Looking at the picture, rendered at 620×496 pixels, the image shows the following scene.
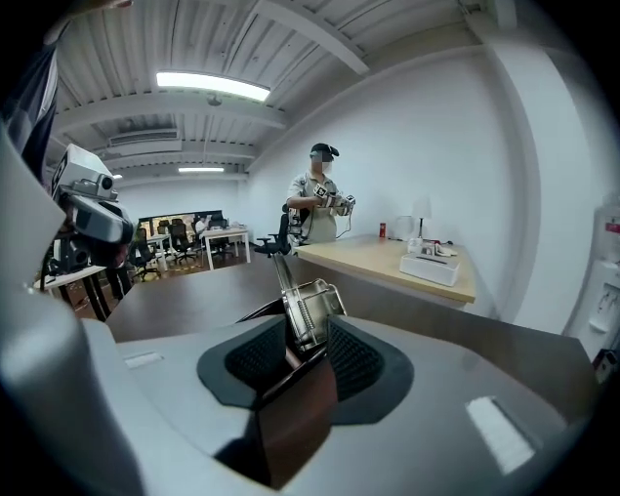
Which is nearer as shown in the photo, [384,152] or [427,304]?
[427,304]

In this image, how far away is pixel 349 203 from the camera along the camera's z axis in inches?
42.91

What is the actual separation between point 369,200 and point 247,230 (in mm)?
2130

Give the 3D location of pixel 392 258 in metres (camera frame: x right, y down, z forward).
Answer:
(0.443, 0.056, 0.728)

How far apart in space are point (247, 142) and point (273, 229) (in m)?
2.386

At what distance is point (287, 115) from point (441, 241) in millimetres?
3021

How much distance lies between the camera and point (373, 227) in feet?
4.956

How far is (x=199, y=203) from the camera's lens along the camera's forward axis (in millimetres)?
3974

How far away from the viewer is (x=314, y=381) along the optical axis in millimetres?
155

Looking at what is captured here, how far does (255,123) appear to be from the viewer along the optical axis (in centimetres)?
235.1

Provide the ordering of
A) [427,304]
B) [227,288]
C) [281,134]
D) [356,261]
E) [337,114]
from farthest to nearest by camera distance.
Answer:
[281,134]
[337,114]
[356,261]
[227,288]
[427,304]

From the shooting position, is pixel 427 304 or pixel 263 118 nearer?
pixel 427 304

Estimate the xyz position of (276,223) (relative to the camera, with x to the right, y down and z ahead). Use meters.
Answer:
(-0.720, -0.540, 3.130)

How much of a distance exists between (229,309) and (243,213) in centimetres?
511.1

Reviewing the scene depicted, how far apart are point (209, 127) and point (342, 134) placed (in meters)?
2.565

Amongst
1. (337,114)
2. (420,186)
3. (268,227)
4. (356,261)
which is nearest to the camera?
(356,261)

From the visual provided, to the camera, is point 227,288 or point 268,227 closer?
point 227,288

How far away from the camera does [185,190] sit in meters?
3.587

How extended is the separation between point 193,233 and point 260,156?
278.1 cm

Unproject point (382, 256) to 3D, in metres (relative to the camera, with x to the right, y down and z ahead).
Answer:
(0.397, 0.047, 0.766)

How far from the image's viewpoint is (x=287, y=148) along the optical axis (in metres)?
2.446

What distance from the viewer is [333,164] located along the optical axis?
1.756 meters

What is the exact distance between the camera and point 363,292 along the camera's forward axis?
1.376ft
